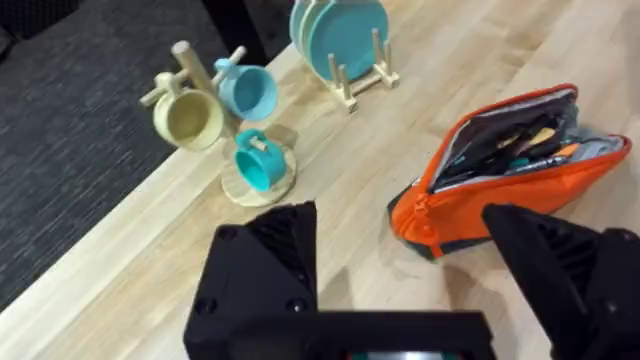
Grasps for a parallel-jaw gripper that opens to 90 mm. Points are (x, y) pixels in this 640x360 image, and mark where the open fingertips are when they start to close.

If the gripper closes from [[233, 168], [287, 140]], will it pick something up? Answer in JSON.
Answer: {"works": true}

